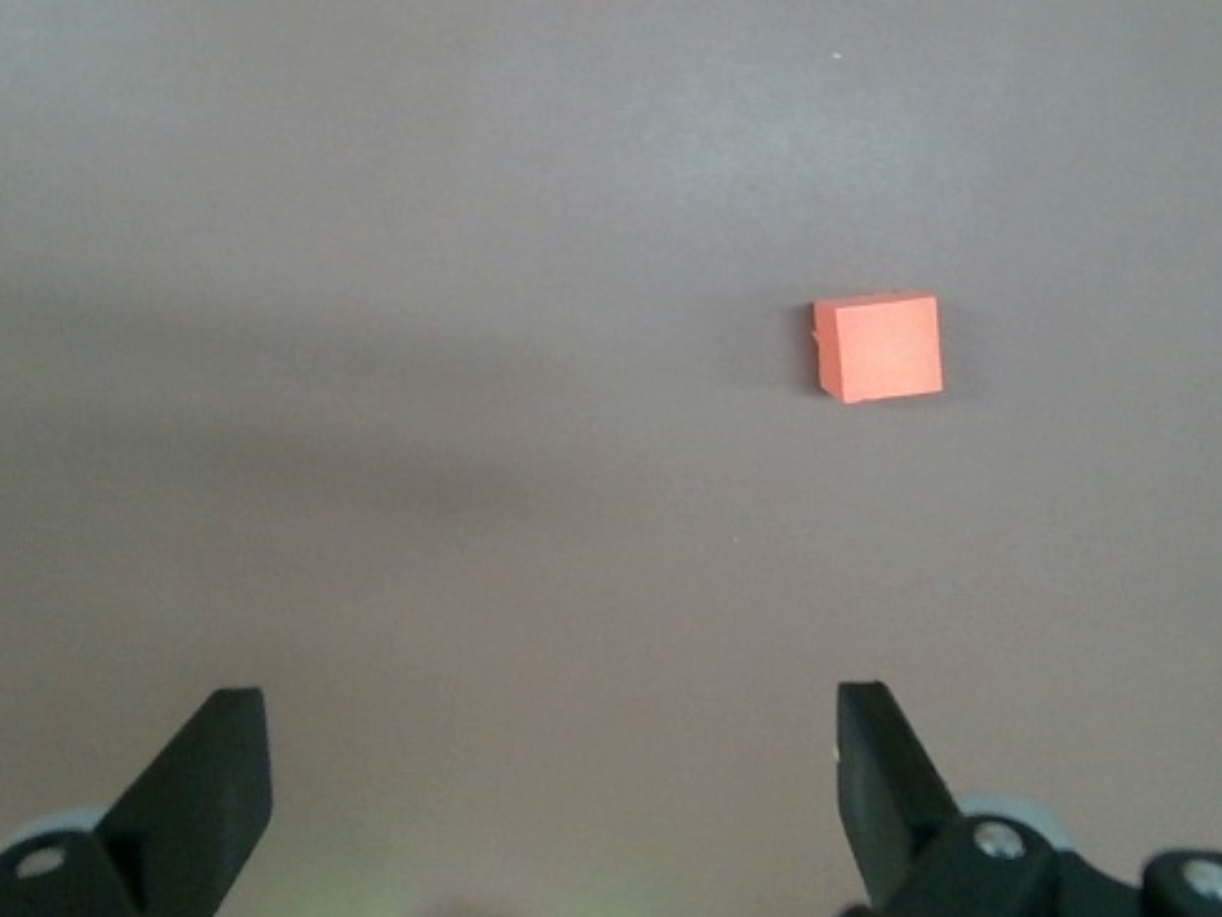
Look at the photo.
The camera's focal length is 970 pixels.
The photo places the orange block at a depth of 58.9 cm.
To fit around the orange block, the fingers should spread 7.1 cm.
